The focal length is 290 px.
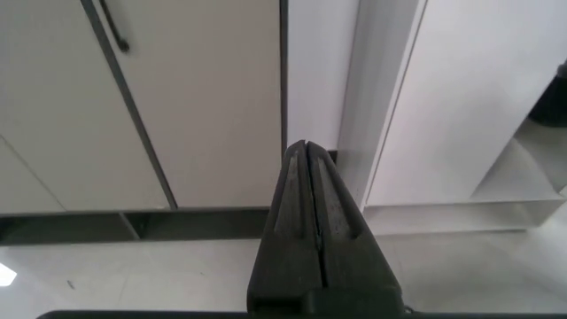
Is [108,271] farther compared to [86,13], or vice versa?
[108,271]

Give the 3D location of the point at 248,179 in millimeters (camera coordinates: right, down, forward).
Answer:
(-62, 30, 526)

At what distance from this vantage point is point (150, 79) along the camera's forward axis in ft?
1.268

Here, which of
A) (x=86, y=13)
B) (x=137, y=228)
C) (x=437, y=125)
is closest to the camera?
(x=86, y=13)

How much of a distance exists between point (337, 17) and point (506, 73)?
30.7 cm

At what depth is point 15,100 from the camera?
39.6 cm

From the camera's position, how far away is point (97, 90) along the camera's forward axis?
0.393m

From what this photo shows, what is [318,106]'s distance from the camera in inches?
27.46

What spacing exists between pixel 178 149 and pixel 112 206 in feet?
0.692

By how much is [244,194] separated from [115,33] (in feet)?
1.072

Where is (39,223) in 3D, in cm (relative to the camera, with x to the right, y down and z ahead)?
(-56.4, 14.1, 66.1)

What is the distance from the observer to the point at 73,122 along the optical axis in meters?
0.425

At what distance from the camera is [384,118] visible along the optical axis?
1.478 feet

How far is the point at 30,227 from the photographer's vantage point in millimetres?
657

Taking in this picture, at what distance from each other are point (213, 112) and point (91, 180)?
271 mm

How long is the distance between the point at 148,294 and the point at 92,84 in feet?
1.360

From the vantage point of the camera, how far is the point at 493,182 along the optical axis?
0.631 metres

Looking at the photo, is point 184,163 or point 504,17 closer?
point 504,17

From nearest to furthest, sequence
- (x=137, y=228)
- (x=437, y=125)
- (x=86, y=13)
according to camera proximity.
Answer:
(x=86, y=13) → (x=437, y=125) → (x=137, y=228)

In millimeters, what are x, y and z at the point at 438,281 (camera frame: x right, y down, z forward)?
(328, 249, 601)

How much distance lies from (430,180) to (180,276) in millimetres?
540

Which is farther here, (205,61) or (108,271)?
(108,271)

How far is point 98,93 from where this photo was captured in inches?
15.60
